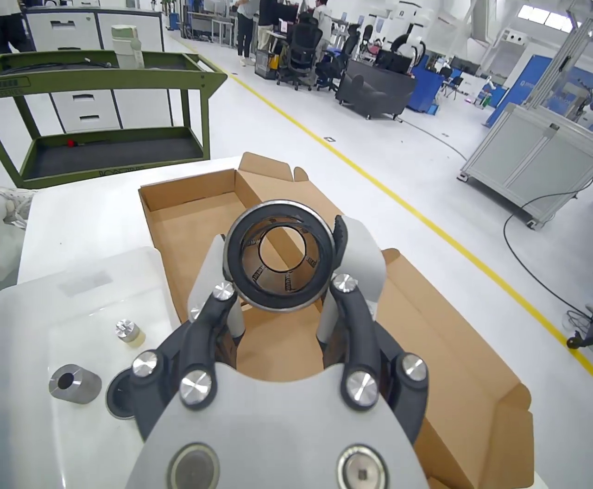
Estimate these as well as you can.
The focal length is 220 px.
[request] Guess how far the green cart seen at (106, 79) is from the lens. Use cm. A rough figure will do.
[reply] Looking through the camera, the green cart seen at (106, 79) is about 60 centimeters away.
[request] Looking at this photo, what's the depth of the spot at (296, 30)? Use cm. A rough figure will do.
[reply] From the viewpoint of this photo, the spot at (296, 30) is 325 centimeters away.
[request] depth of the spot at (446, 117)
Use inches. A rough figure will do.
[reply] In camera coordinates, the spot at (446, 117) has a depth of 194 inches.
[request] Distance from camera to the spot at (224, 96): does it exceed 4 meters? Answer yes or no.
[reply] No.
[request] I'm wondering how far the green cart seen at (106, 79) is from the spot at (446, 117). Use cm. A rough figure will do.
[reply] The distance of the spot at (446, 117) from the green cart seen at (106, 79) is about 641 centimeters.
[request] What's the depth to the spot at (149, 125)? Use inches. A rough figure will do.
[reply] In this image, the depth of the spot at (149, 125) is roughly 64 inches.
